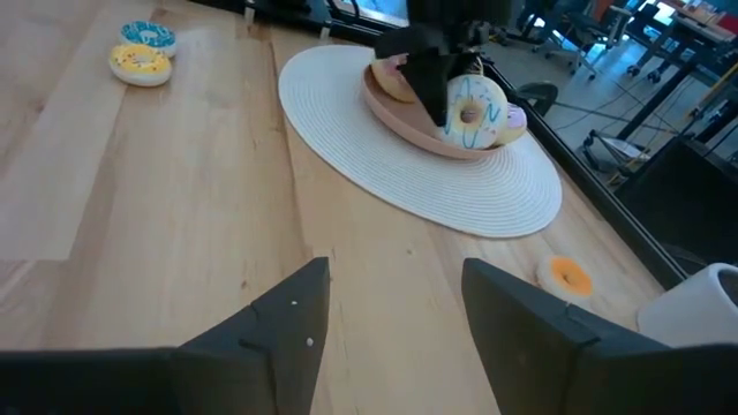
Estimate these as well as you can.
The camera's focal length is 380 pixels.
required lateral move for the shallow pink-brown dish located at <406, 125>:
right
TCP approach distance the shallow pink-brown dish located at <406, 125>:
12.1 in
